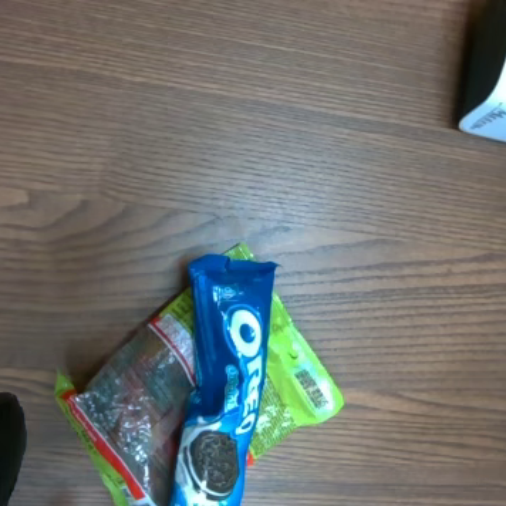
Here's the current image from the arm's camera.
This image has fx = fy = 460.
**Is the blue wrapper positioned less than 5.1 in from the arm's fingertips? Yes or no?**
no

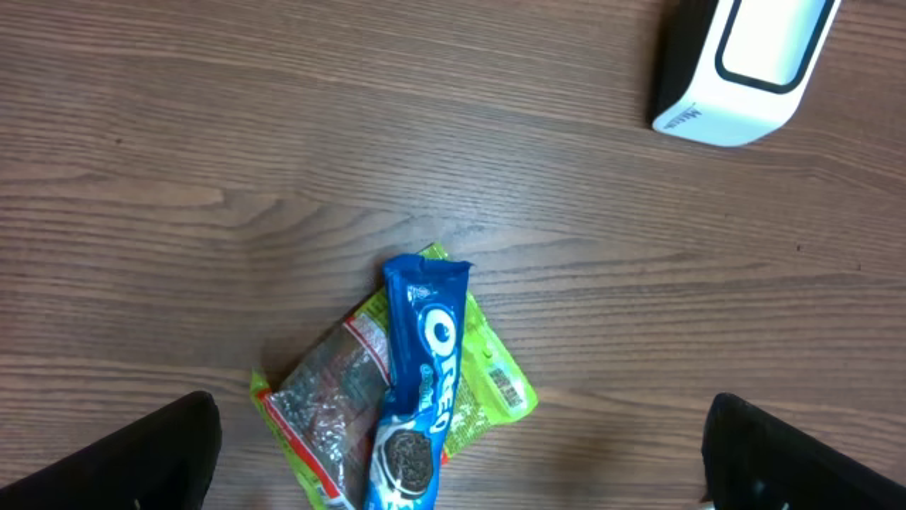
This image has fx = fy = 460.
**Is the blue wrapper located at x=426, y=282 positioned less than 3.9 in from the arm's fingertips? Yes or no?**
no

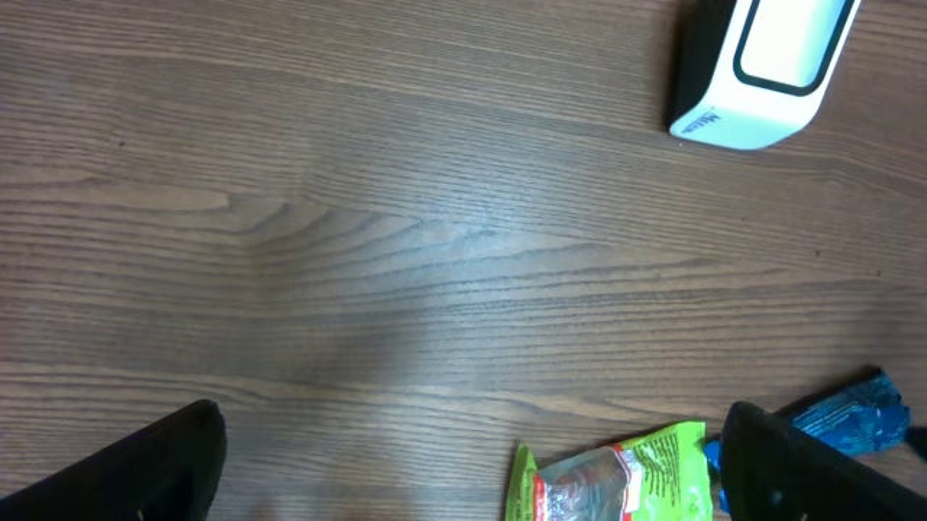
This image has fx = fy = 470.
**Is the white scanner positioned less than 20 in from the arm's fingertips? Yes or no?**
yes

